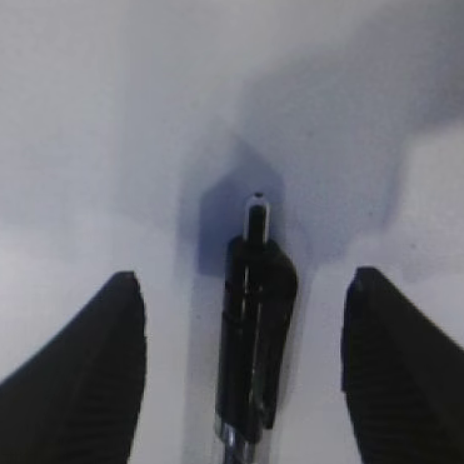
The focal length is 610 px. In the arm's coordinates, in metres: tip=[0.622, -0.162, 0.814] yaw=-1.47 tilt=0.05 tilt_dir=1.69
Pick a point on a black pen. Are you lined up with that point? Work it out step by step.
Black pen: at (255, 347)
Spot straight below the gripper: (240, 266)
Gap right in the image ≈ 0.003 m
Gap up in the image ≈ -0.018 m
Image right, in the arm's axes = (cos(yaw), sin(yaw)) = (cos(-1.47), sin(-1.47)) = (0.101, -0.995)
Image up, in the arm's axes = (-sin(yaw), cos(yaw)) = (0.995, 0.101)
Move = gap right · image right + gap up · image up = 0.003 · (0.101, -0.995) + (-0.018) · (0.995, 0.101) = (-0.018, -0.005) m
New position = tip + move = (0.622, -0.162) + (-0.018, -0.005) = (0.604, -0.167) m
Length of the move = √((-0.018)² + (-0.005)²) = 0.019 m
Lined up (within 0.02 m)? 0.019 < 0.02, so yes
